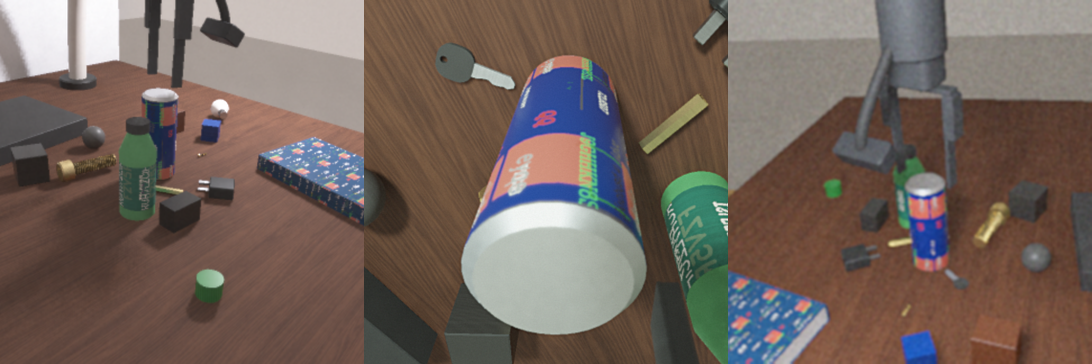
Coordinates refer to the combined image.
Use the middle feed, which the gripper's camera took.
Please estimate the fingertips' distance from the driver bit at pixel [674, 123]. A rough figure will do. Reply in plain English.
It measures 0.16 m.
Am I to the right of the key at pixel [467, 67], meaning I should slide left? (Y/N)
Y
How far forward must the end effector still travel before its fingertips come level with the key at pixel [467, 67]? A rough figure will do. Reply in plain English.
The key at pixel [467, 67] is 0.14 m ahead.
